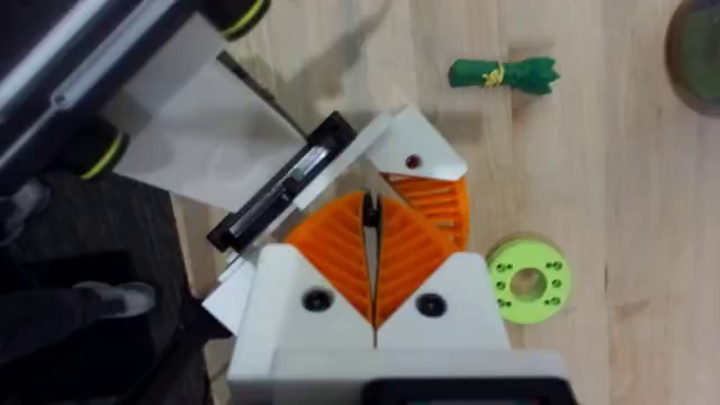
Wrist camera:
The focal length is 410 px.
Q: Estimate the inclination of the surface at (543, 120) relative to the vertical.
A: About 90 deg
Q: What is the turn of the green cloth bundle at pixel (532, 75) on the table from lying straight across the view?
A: About 1 deg
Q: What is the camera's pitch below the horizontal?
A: About 79 deg
